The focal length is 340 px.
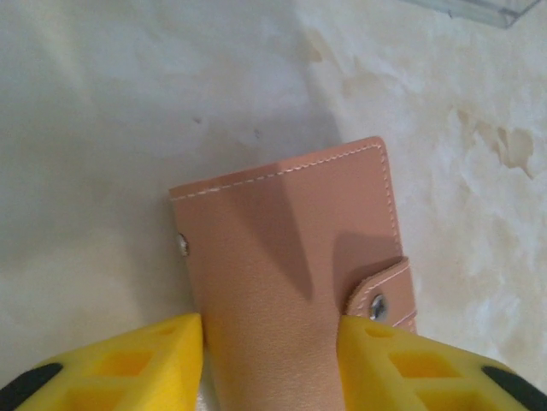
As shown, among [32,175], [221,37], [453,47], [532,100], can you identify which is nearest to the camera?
[32,175]

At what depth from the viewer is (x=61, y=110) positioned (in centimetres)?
8.9

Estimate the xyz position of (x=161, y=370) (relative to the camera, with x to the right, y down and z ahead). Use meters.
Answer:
(-0.020, 0.030, 0.063)

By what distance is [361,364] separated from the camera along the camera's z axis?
0.231 feet

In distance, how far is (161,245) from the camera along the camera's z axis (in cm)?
10.1

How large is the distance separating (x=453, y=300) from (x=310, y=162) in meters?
0.12

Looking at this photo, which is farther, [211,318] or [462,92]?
[462,92]

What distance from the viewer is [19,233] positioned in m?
0.09

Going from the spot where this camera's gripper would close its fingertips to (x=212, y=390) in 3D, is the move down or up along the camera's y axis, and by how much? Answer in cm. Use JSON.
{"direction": "down", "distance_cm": 2.4}

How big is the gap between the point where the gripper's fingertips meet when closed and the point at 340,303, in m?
0.02

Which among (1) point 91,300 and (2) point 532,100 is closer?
(1) point 91,300

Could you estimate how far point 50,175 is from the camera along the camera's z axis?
8.8 centimetres

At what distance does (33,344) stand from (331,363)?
79 millimetres

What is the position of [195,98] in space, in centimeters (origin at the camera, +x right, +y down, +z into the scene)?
(-2.3, -3.5, 10.6)

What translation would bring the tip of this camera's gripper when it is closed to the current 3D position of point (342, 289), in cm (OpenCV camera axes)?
(2.1, -1.0, 0.7)

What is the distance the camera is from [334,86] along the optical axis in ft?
0.43

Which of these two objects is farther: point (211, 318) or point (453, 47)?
point (453, 47)

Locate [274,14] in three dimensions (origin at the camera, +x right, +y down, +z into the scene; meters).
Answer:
(0.003, -0.070, 0.120)

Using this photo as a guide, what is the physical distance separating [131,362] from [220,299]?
0.03m

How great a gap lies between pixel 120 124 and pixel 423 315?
0.15 metres

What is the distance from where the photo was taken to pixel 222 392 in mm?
94

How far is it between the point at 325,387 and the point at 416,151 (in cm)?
11.1

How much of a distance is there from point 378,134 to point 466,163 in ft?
0.21

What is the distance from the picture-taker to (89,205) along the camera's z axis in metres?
0.09

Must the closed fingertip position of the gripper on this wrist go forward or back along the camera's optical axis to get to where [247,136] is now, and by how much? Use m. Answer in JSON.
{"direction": "forward", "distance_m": 0.021}

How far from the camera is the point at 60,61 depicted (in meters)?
0.09

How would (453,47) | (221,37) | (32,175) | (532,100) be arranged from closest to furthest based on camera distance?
(32,175) < (221,37) < (453,47) < (532,100)
